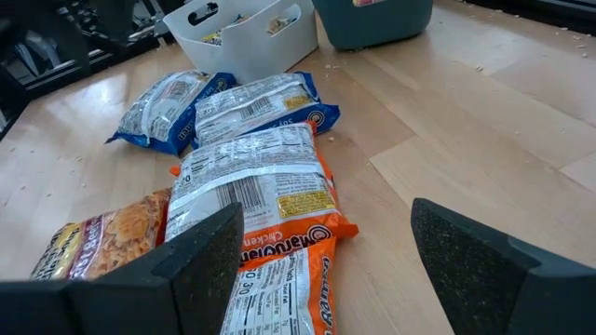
the teal bin seen at (389, 20) target offset from fingertips: 0.097 meters to the right, 0.098 meters up, 0.296 meters forward.
the white bin seen at (255, 55) lateral displacement relative to the gripper: 0.061 meters to the left.
fingers to the white bin seen at (255, 55) forward along the approach axis: 0.285 meters.
